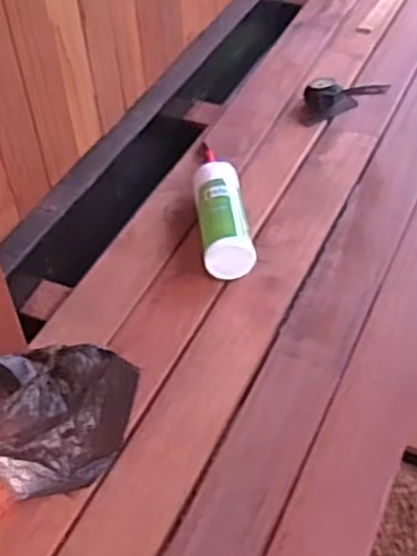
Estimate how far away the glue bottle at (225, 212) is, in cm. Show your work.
Edges: (206, 143), (226, 281)
True size ≈ 19.8 cm
Size in the image = √((226 - 206)² + (281 - 143)²) = 139 px
Focal length ≈ 740 px
Depth = focal length × true size / size in the image = 740 × 19.8 / 139 = 105.4 cm
